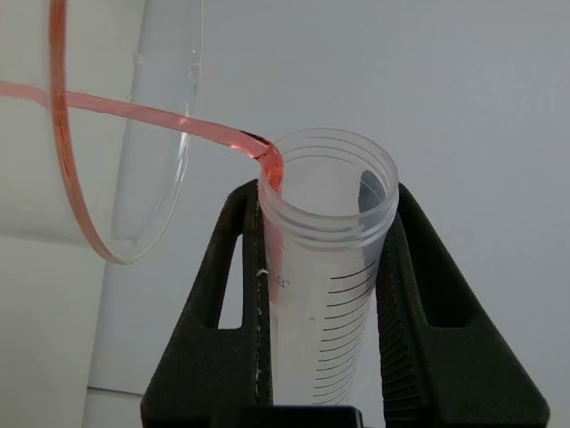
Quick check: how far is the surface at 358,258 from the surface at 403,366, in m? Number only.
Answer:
0.039
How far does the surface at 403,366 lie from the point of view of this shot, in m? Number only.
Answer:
0.107
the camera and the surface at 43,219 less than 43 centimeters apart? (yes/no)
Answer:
yes
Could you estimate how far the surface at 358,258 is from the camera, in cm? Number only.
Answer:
13.8
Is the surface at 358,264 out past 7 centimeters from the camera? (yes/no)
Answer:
yes
